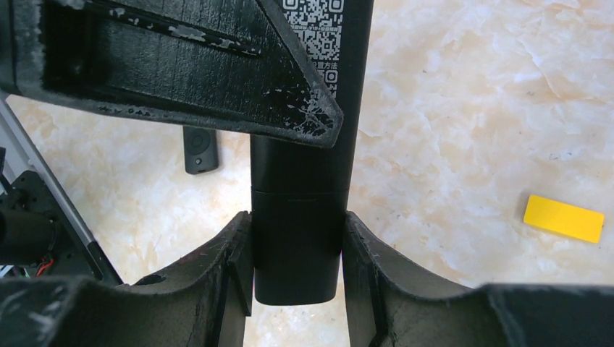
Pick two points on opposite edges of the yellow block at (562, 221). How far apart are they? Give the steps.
Real span ≈ 2.4 cm
Endpoints: (560, 233), (567, 205)
Span in pixels = √((567 − 560)² + (233 − 205)²) = 29 px
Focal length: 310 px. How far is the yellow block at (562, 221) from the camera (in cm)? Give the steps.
Distance = focal length × real span ÷ span in pixels = 310 × 2.4 ÷ 29 = 25.7 cm
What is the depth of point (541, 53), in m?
0.304
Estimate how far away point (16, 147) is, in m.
0.440
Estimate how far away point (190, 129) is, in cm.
36.4
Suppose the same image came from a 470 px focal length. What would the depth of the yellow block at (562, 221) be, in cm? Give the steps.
Distance = focal length × real span ÷ span in pixels = 470 × 2.4 ÷ 29 = 38.9 cm
